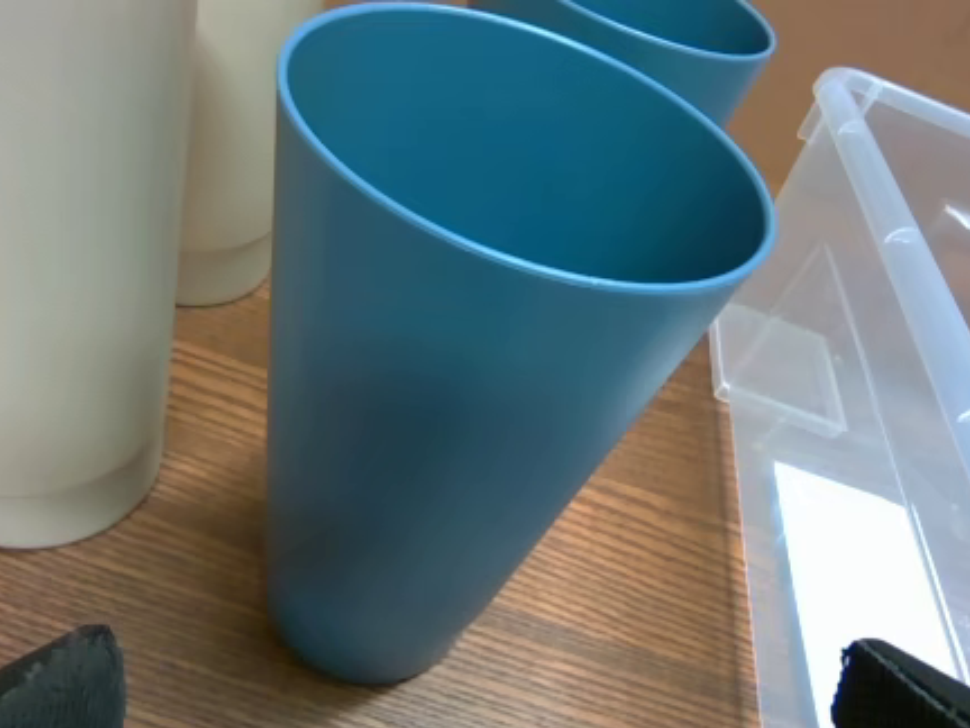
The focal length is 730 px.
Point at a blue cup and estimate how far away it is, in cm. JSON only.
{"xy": [463, 338], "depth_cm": 11.1}
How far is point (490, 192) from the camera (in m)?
0.18
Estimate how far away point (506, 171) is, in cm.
17.3
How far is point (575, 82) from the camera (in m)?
0.16
